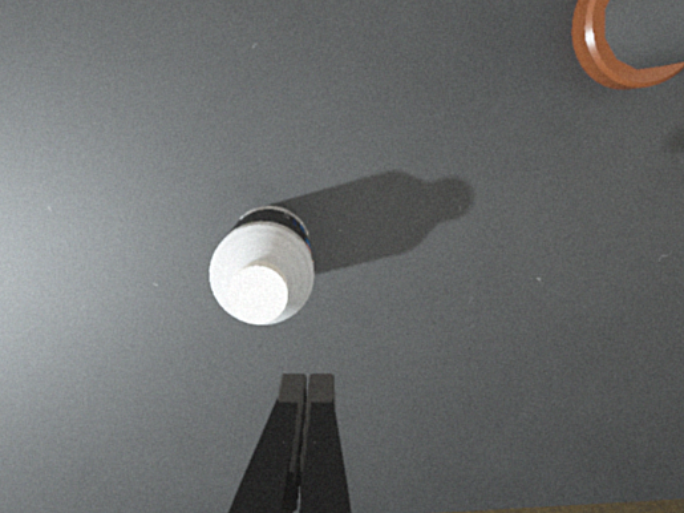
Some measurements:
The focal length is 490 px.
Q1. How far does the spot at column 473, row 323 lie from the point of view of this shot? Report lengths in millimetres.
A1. 402

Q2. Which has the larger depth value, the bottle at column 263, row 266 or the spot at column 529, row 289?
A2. spot at column 529, row 289

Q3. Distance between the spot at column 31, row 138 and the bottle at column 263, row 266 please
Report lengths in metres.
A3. 0.21

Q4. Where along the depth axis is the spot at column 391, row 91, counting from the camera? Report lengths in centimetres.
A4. 36

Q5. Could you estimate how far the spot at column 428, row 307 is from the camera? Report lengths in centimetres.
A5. 40

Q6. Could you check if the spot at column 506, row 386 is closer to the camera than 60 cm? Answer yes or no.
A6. yes

